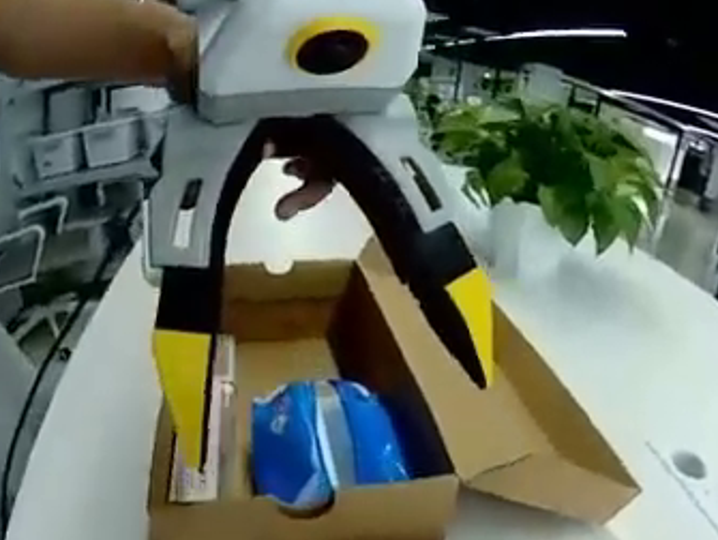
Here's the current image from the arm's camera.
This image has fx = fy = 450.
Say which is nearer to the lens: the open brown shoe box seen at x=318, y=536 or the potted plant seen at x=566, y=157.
open brown shoe box
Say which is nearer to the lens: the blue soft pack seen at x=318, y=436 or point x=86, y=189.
blue soft pack seen at x=318, y=436
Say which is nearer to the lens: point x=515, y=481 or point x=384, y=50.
point x=384, y=50
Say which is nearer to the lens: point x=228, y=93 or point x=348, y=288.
point x=228, y=93
